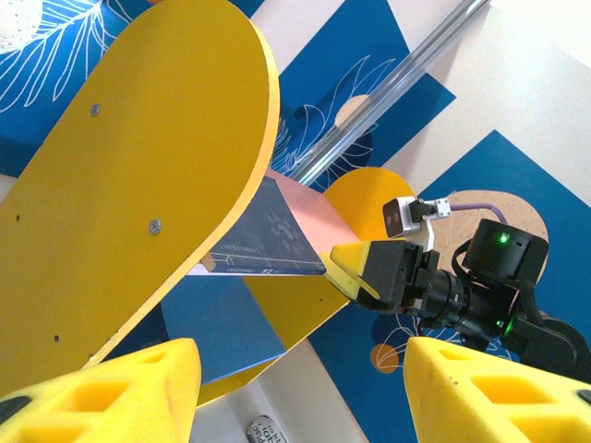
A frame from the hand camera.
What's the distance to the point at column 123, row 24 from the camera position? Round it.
The depth is 47 centimetres.
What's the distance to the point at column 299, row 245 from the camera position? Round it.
The depth is 38 centimetres.
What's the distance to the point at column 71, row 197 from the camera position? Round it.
The depth is 30 centimetres.
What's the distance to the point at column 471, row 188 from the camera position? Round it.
The depth is 75 centimetres.
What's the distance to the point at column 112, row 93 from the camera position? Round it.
The depth is 29 centimetres.
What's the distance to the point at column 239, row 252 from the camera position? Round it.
The depth is 28 centimetres.
